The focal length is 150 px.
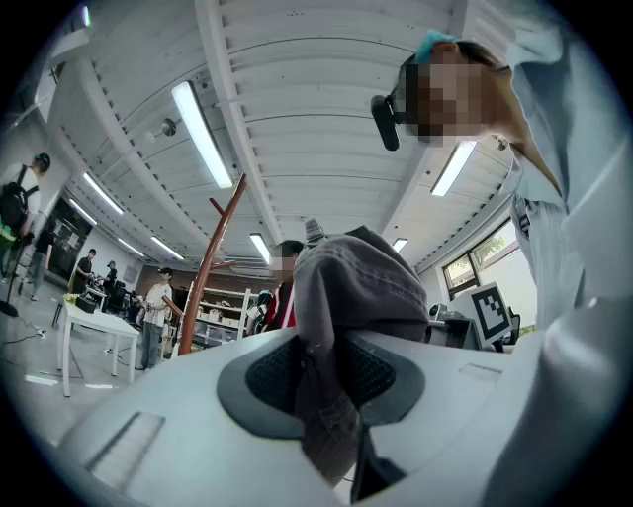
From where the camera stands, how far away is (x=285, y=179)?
1.909 meters

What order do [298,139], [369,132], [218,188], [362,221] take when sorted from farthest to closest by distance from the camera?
1. [362,221]
2. [218,188]
3. [298,139]
4. [369,132]

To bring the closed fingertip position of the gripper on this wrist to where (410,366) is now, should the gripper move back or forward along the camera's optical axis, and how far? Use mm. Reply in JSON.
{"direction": "back", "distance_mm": 57}

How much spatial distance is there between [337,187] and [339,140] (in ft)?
2.188

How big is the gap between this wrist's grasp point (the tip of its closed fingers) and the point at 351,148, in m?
1.882

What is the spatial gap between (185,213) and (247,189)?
1771 millimetres

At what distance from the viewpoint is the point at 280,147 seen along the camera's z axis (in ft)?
4.925

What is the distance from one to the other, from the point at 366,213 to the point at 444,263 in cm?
294.1

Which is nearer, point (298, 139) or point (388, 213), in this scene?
point (298, 139)

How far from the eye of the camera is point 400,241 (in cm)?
237.7

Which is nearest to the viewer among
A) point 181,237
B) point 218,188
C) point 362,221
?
point 218,188

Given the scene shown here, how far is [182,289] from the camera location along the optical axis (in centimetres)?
411.6

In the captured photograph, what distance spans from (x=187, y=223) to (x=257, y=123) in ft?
8.782

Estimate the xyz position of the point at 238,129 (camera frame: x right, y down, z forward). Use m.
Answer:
(-0.784, -1.237, 1.152)

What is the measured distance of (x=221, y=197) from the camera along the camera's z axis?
217.4cm

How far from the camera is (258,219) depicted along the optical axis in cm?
266.6

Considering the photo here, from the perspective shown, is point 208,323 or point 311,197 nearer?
point 311,197

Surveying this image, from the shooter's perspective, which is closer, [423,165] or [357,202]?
[423,165]

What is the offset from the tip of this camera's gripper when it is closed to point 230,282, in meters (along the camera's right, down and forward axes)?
(-2.872, 0.975, 4.432)

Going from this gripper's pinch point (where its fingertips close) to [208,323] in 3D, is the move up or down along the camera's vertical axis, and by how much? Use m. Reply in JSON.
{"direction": "down", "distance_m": 2.000}

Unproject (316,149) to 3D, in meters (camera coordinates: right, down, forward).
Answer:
(0.003, -1.181, 1.516)

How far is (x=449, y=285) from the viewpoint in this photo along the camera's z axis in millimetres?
3184

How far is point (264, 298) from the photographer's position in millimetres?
1987

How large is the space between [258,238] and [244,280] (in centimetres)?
278.8

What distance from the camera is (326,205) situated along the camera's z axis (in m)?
2.295

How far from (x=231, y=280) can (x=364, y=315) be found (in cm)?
541.3

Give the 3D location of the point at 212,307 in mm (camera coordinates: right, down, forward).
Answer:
(-3136, 1668, 3802)
